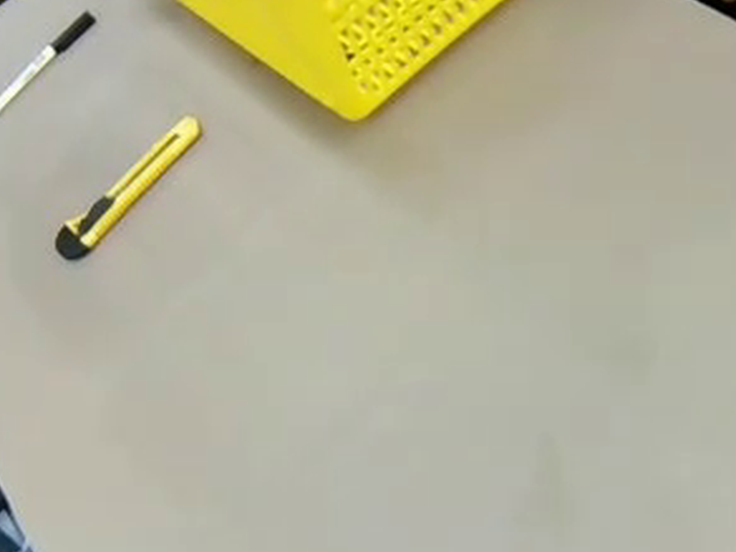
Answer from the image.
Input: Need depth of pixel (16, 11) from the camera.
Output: Around 915 millimetres
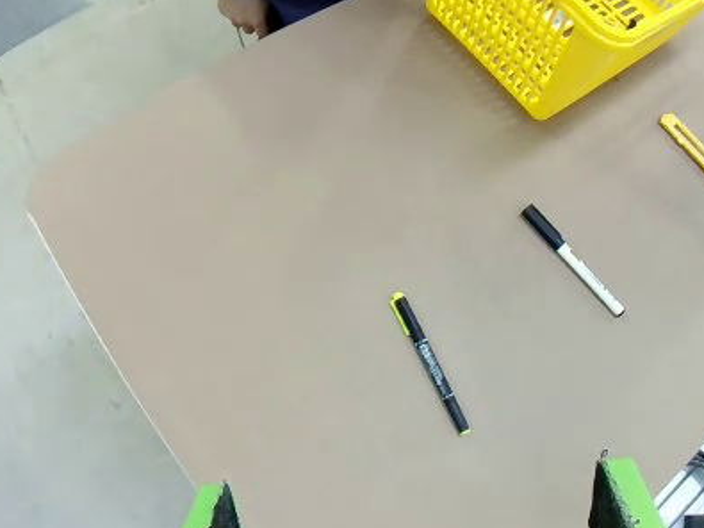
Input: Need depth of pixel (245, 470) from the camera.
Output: Around 496 millimetres
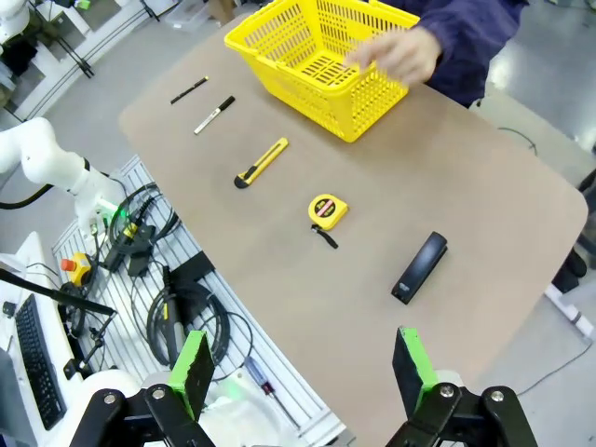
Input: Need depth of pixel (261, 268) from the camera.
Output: Around 609 millimetres
